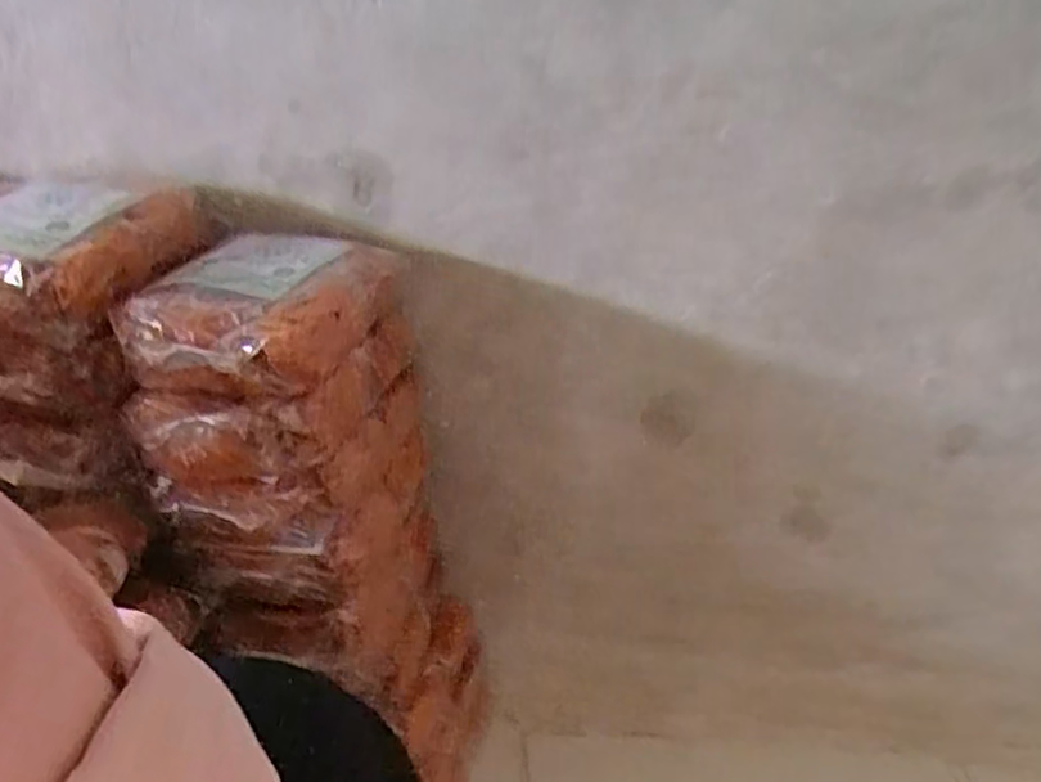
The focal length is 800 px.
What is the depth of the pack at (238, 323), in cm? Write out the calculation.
Edges: (112, 313), (384, 313)
Physical size ≈ 17.9 cm
Size in pixels = 384 - 112 = 272 px
Depth = focal length · physical size / size in pixels = 800 · 17.9 / 272 = 52.6 cm
